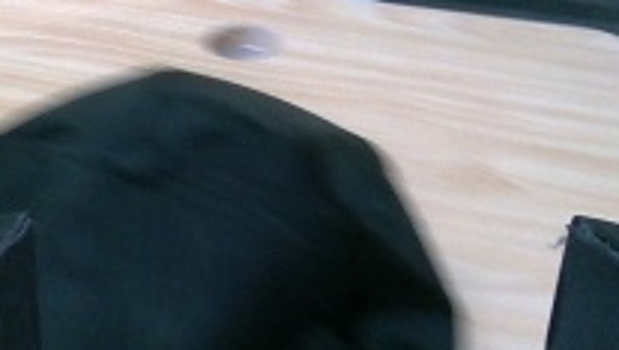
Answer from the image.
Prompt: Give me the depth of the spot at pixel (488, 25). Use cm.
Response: 47.9 cm.

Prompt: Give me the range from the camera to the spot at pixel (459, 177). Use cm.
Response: 35.1 cm.

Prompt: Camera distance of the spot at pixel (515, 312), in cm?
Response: 28.5 cm.

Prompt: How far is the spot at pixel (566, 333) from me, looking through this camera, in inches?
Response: 3.8 in.

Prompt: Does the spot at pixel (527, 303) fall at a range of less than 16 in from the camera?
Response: Yes.

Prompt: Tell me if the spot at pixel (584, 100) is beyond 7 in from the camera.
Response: Yes.

